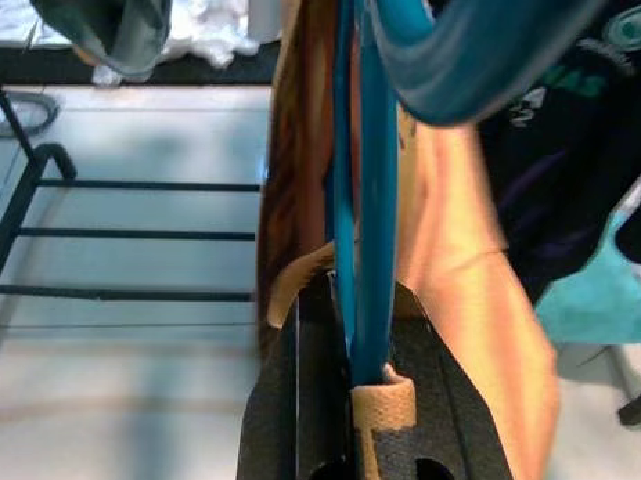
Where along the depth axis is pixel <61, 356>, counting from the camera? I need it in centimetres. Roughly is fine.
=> 85 centimetres
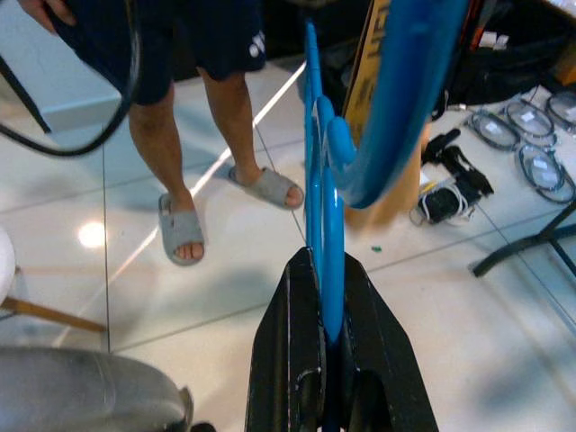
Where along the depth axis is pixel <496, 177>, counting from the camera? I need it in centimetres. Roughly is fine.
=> 112 centimetres
